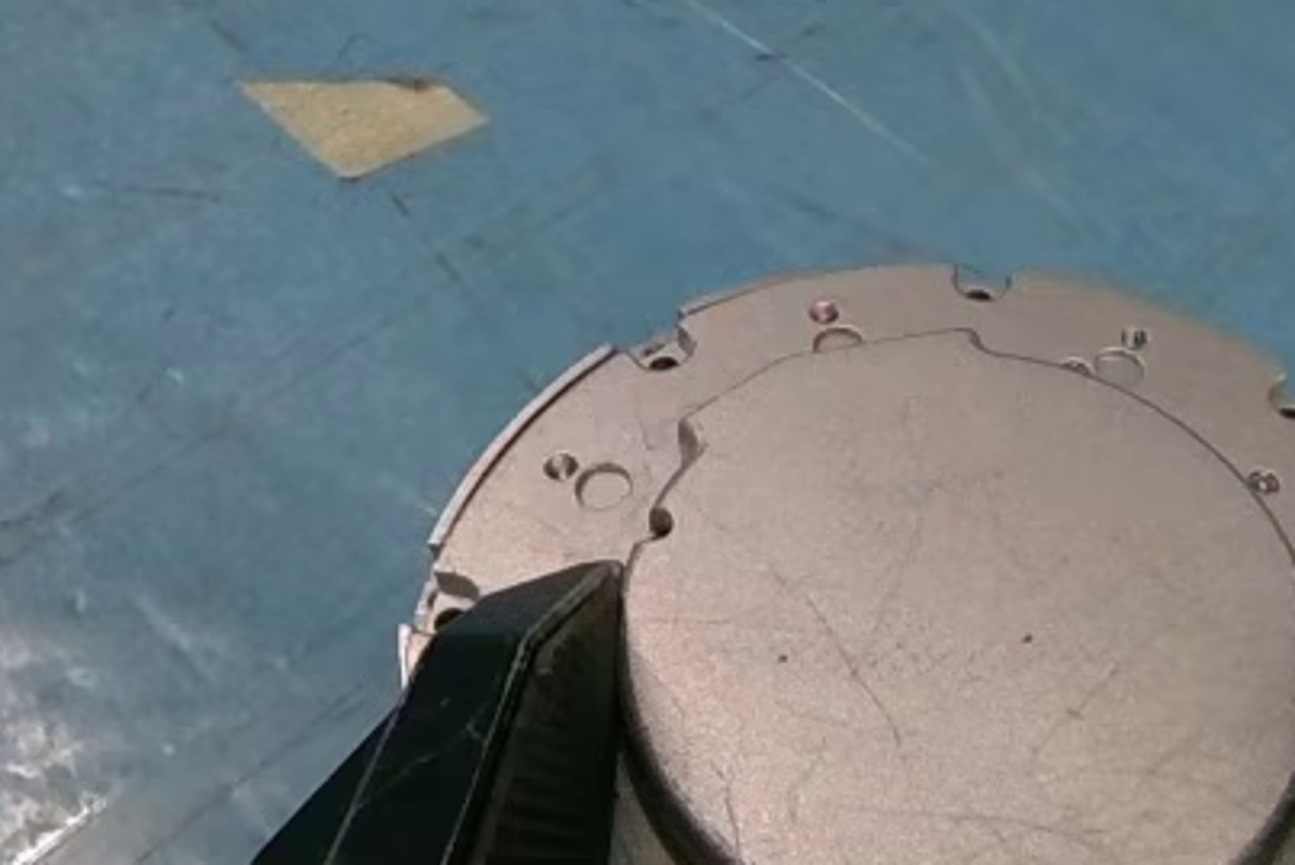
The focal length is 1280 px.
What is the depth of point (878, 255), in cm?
17.7
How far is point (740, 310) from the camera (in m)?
0.123
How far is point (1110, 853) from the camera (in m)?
0.085
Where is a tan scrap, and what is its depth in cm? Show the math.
Pixel: (361, 117)
Edge pixels: (284, 128), (477, 128)
Size in pixels = 477 - 284 = 193 px
Real size ≈ 2.7 cm
Distance = focal length · real size / size in pixels = 1280 · 2.7 / 193 = 17.9 cm
